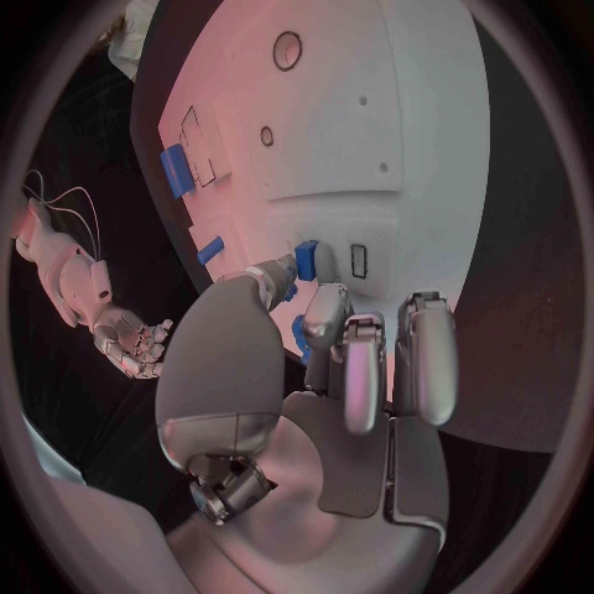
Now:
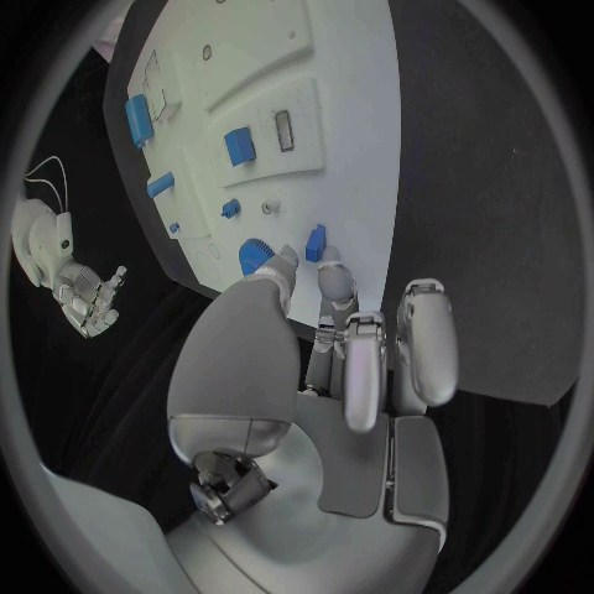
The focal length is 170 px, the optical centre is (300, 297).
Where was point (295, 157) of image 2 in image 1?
[366, 284]
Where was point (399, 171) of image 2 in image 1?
[451, 312]
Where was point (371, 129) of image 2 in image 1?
[439, 281]
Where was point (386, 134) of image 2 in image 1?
[450, 287]
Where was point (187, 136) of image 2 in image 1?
[239, 210]
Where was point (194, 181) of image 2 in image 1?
[247, 251]
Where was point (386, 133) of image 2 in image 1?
[450, 286]
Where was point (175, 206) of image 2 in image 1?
[222, 263]
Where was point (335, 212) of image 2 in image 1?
[392, 326]
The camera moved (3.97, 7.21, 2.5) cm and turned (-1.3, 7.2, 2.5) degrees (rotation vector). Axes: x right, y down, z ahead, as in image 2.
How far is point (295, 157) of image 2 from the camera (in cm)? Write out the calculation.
Match in image 1: (366, 284)
Lens distortion: too large to triangulate
Depth ~ 11.2 cm
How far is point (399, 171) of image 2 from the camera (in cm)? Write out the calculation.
Match in image 1: (451, 312)
Lens distortion: too large to triangulate
Depth ~ 9.3 cm
